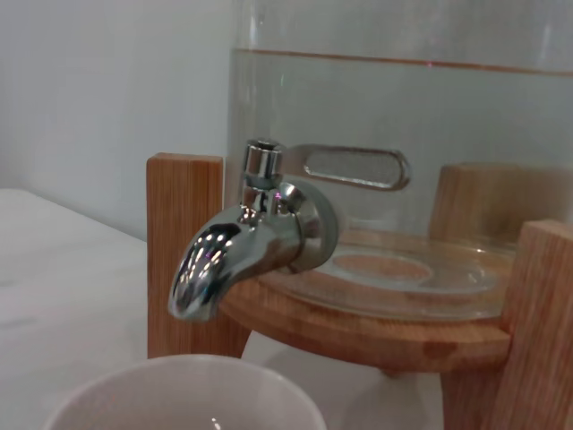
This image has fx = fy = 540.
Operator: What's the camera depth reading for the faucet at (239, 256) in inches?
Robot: Approx. 6.7 inches.
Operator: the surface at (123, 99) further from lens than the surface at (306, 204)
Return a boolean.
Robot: True
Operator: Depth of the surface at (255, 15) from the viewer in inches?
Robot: Approx. 8.0 inches.
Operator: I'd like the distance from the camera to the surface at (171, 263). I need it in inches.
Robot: Approx. 10.0 inches.
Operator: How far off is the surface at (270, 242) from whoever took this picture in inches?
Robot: Approx. 7.0 inches.
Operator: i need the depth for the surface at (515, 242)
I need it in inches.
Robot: Approx. 7.9 inches.
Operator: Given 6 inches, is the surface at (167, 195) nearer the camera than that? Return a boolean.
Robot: False
